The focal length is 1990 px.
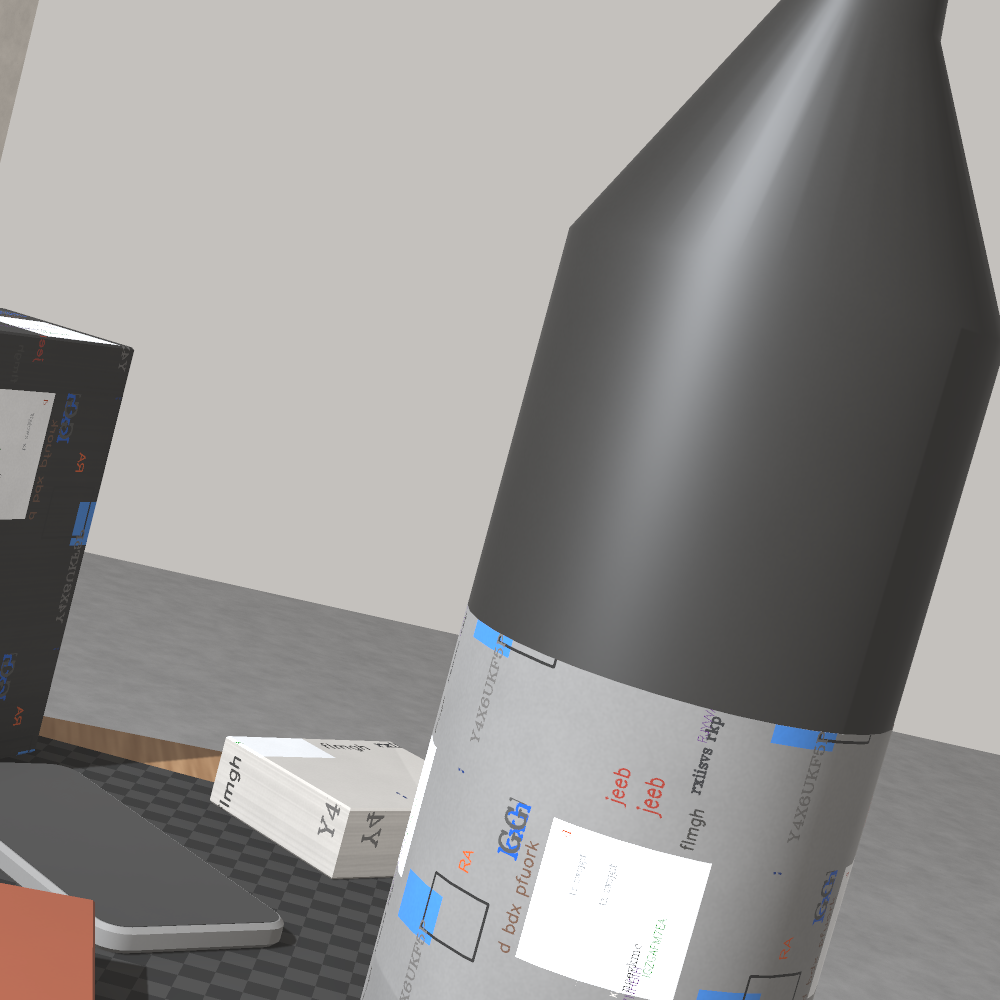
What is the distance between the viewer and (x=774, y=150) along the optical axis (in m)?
0.36

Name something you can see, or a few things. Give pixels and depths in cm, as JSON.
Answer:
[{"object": "box", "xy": [323, 799], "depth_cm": 71.4}]

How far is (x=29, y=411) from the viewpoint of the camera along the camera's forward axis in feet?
2.28

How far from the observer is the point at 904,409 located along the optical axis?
35.7cm

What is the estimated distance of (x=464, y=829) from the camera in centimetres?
37.6

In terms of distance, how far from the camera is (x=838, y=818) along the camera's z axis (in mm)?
374

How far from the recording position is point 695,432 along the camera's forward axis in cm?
35.4

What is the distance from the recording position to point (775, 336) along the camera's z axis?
13.78 inches

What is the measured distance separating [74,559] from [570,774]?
0.42 metres

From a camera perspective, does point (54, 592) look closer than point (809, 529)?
No

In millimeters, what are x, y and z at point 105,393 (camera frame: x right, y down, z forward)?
(-146, -39, 736)

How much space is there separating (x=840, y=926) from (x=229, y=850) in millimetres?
2897

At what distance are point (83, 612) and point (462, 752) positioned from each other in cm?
403.4

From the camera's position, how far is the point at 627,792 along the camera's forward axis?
359mm

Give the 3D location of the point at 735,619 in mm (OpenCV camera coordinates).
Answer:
(42, 21, 355)

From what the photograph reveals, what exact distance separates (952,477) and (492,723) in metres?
0.10

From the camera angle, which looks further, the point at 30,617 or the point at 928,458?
the point at 30,617

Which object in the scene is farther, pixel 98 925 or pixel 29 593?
pixel 29 593
